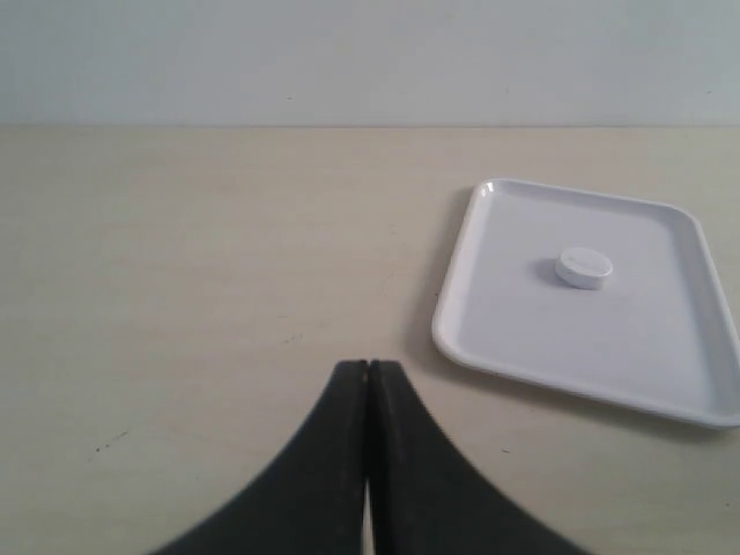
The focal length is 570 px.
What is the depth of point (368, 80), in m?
0.654
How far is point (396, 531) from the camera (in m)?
0.064
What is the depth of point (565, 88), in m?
0.686
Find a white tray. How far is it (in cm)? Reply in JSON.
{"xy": [649, 341], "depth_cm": 40.0}
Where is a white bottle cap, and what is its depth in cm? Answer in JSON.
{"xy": [584, 268], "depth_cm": 44.2}
